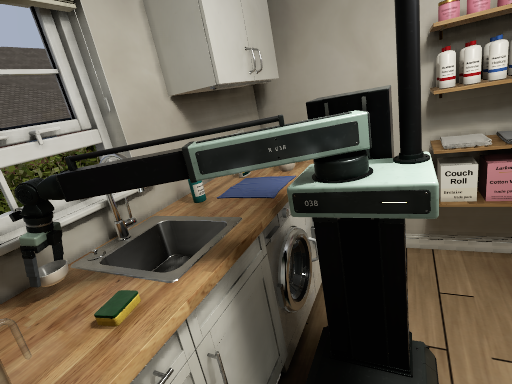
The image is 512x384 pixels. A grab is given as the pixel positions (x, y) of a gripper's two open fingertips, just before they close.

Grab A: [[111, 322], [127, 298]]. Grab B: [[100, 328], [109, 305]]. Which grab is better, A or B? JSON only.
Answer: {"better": "B", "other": "too_narrow"}

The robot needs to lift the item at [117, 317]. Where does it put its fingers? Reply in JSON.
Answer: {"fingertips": [[92, 323], [123, 322]]}

